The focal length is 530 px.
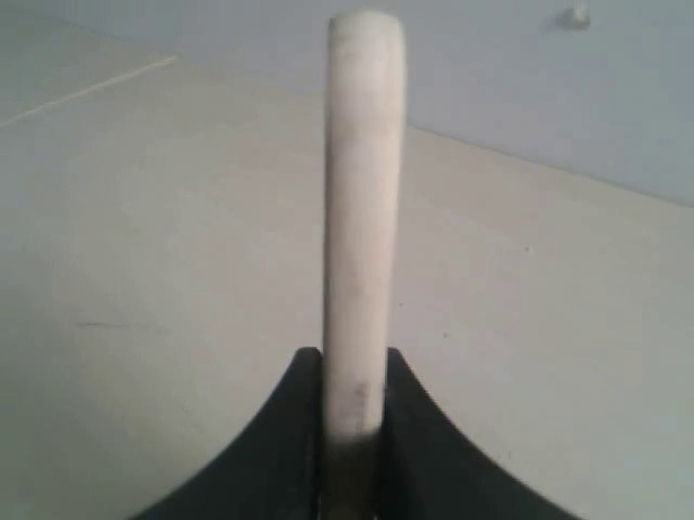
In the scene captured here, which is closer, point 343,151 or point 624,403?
point 343,151

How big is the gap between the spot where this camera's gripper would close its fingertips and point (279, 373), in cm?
20.0

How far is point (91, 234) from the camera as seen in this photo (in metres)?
0.42

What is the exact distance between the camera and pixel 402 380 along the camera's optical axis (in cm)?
10.0

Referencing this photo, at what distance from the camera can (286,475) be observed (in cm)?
7.1

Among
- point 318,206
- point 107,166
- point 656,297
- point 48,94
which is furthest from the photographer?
point 48,94

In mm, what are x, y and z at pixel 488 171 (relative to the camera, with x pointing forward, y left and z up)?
(478, -128, 61)

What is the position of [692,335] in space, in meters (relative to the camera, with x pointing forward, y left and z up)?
(0.326, -0.209, -0.058)

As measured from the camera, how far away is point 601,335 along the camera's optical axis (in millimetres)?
327

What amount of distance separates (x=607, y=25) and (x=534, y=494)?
41.4 centimetres

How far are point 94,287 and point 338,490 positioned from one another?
0.33 metres

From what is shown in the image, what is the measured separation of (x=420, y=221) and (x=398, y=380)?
0.33 metres

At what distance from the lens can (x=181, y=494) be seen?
0.217 feet

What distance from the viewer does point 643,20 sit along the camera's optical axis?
379mm

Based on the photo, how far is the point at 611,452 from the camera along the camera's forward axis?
0.882 feet

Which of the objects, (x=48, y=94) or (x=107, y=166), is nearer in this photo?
(x=107, y=166)

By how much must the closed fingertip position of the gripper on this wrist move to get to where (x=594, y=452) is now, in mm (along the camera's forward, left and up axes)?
(149, -125, -74)

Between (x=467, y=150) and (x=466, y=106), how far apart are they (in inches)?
1.58

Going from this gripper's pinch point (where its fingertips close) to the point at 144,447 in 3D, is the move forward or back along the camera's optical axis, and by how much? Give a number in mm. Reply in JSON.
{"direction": "forward", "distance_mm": 157}

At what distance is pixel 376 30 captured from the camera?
7.0cm

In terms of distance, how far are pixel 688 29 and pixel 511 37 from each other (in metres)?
0.13

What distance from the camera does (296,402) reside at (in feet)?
0.30

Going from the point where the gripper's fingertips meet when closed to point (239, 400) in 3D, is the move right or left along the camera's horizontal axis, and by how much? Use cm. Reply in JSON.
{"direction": "left", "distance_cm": 5.8}

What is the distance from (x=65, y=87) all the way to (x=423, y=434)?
0.69 metres

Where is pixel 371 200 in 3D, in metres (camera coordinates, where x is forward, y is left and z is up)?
(0.074, -0.004, 0.005)

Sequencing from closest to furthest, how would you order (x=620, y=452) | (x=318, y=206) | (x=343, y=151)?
(x=343, y=151) < (x=620, y=452) < (x=318, y=206)

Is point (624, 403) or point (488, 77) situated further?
point (488, 77)
